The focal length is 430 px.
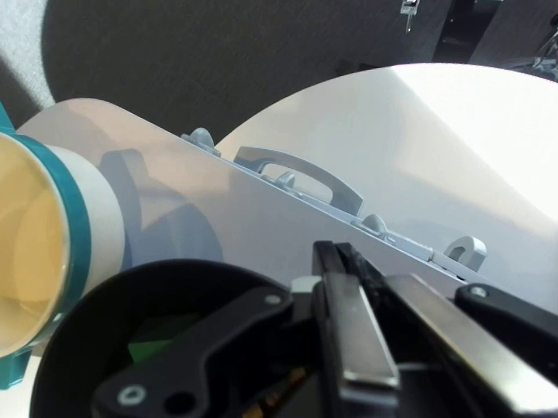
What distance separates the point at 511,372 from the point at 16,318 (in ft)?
0.94

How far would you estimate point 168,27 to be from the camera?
161.0 cm

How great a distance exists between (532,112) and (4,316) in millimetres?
696

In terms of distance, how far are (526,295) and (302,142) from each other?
407 millimetres

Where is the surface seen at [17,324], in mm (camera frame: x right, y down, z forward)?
(-165, 73, 263)

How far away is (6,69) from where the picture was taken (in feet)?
5.81

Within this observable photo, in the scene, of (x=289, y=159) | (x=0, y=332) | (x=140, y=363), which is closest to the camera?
(x=140, y=363)

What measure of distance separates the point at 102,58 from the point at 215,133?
0.58m

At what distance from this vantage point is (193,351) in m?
0.09

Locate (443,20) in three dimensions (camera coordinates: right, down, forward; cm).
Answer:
(52.8, -61.1, 140.2)

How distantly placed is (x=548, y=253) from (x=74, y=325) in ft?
2.15

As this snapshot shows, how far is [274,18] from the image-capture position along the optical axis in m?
1.52

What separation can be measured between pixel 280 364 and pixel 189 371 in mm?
41

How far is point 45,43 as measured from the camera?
173.1 centimetres

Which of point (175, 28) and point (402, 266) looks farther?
point (175, 28)

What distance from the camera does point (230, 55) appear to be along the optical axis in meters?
1.55

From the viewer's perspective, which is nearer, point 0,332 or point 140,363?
point 140,363

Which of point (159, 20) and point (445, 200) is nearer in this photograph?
point (445, 200)

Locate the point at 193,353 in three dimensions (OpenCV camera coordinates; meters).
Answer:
(-0.018, 0.030, 0.089)

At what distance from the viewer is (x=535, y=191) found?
640 millimetres

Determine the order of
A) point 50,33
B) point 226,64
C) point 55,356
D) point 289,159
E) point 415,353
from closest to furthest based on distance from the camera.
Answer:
1. point 415,353
2. point 55,356
3. point 289,159
4. point 226,64
5. point 50,33

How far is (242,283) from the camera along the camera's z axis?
0.639ft

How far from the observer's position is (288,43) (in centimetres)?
150.5
